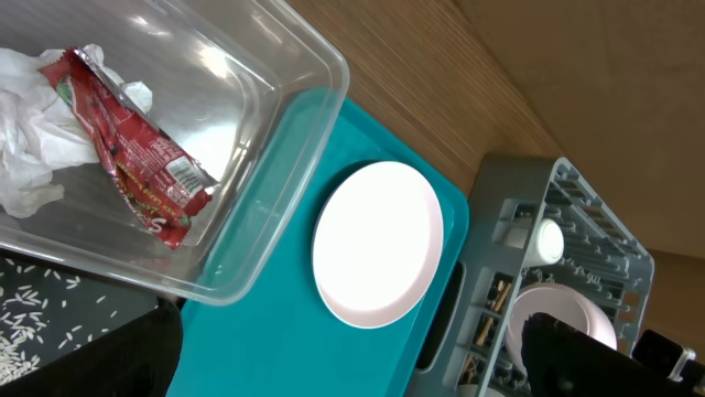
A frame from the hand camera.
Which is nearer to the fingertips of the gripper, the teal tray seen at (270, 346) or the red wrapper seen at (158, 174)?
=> The red wrapper
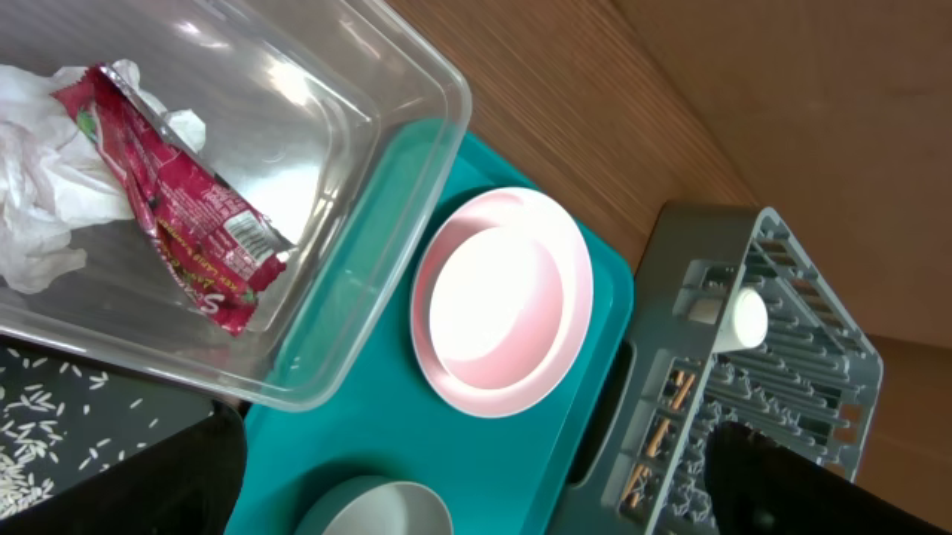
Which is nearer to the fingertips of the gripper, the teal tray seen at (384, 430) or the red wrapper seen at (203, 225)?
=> The red wrapper
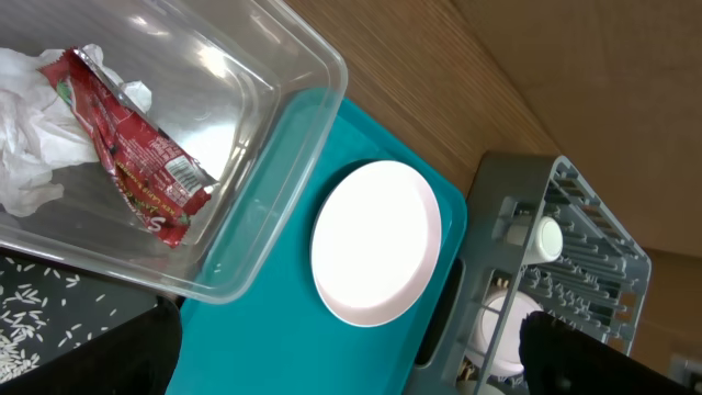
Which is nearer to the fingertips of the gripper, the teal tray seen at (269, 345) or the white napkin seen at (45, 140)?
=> The white napkin
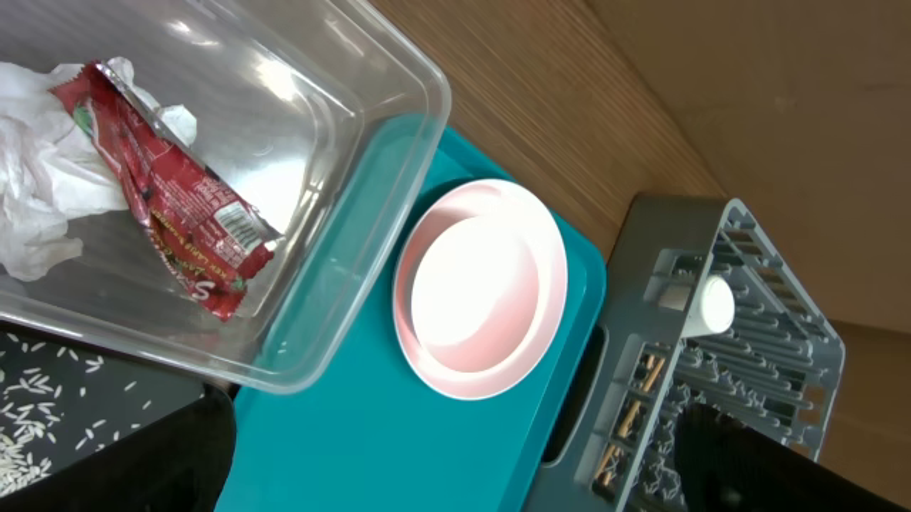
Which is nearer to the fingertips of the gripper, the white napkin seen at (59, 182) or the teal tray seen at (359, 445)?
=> The white napkin
